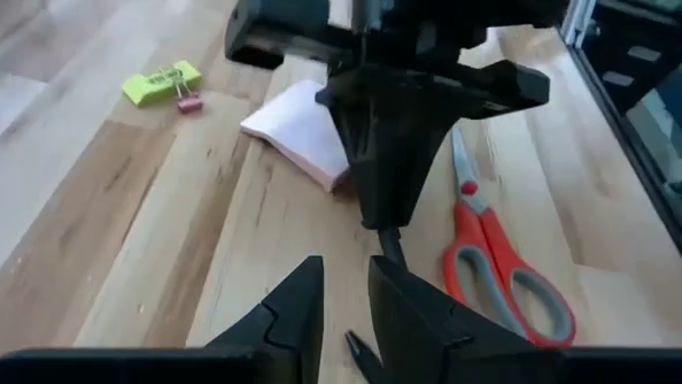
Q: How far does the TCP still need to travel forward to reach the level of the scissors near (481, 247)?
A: about 0.101 m
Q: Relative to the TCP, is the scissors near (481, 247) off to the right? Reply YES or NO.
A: YES
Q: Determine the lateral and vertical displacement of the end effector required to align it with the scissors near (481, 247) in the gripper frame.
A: 0.086 m to the right / 0.040 m down
